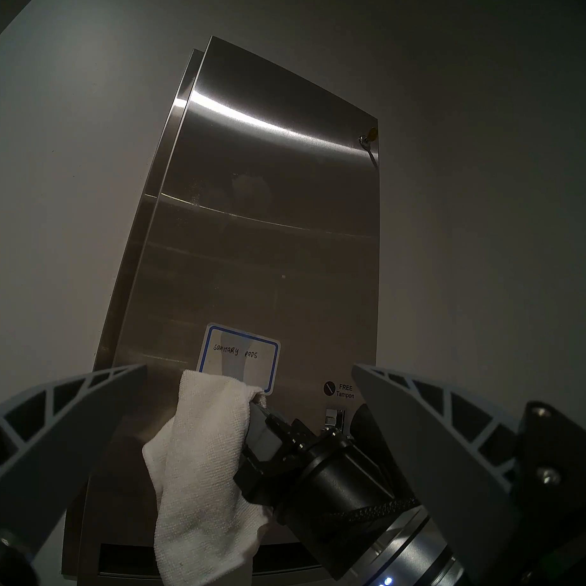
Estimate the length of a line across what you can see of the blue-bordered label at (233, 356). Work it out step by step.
Physical span ≈ 8.3 cm
Edge pixels: (201, 348), (276, 368)
Apparent span = √((276 − 201)² + (368 − 348)²) = 78 px
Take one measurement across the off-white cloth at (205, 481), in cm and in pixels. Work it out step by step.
Physical span ≈ 16.1 cm
Edge pixels: (200, 373), (211, 581)
Apparent span = √((211 − 200)² + (581 − 373)²) = 208 px
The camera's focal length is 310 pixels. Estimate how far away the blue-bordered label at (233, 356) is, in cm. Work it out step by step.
Depth = focal length × physical span / apparent span = 310 × 8.3 / 78 = 33.0 cm
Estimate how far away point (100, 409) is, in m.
0.085
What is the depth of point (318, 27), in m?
0.594
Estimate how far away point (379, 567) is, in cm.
14.2
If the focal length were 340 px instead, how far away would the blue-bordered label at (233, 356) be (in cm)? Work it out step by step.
Depth = focal length × physical span / apparent span = 340 × 8.3 / 78 = 36.2 cm
